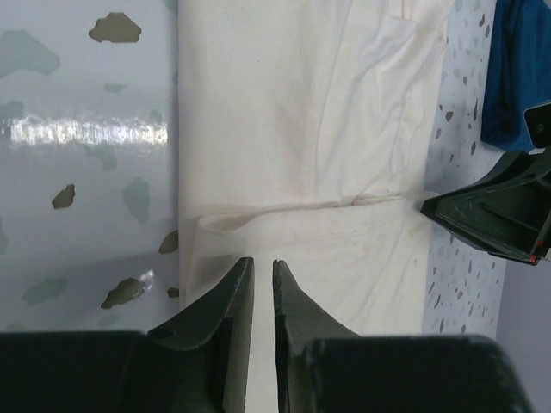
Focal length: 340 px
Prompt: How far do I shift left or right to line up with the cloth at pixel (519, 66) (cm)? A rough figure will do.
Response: My estimate is 29 centimeters right.

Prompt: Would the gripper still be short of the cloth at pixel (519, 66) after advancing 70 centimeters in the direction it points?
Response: no

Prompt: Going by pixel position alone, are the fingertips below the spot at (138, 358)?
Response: No.

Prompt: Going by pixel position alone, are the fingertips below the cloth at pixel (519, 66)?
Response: Yes.

